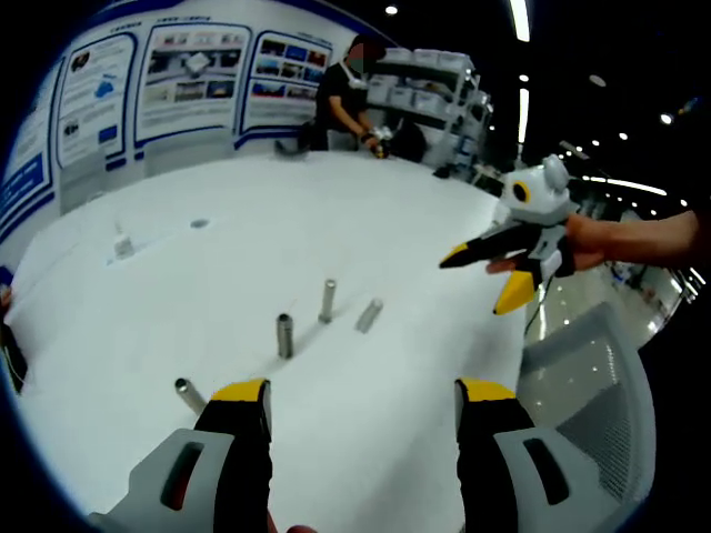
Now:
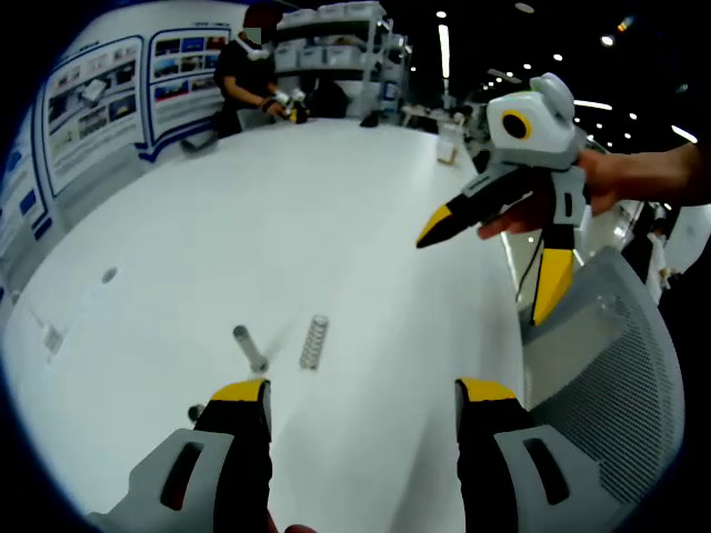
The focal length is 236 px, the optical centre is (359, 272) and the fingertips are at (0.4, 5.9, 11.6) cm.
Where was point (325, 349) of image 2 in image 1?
[375, 325]
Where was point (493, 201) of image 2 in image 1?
[499, 245]
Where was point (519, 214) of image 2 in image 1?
[517, 259]
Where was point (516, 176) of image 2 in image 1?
[519, 229]
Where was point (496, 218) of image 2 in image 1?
[500, 259]
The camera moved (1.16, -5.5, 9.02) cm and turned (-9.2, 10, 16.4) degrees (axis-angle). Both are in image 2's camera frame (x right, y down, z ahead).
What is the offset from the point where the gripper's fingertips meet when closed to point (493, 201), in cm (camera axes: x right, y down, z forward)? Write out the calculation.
Match in image 1: (499, 245)
Lens distortion: too large to triangulate
Depth by eye ≈ 18.8 cm
Right of the camera ≈ 12.6 cm
Down from the camera ≈ -6.6 cm
Offset = (right, down, depth) - fingertips = (12.6, -6.6, 18.8) - (0.4, 5.9, 11.6) = (12.2, -12.5, 7.2) cm
Between the fingers? no
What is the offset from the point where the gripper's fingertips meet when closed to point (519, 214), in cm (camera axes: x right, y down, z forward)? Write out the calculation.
Match in image 1: (517, 259)
Lens distortion: too large to triangulate
Depth by eye ≈ 18.1 cm
Right of the camera ≈ 15.1 cm
Down from the camera ≈ -5.4 cm
Offset = (right, down, depth) - fingertips = (15.1, -5.4, 18.1) - (0.4, 5.9, 11.6) = (14.7, -11.3, 6.5) cm
Between the fingers? no
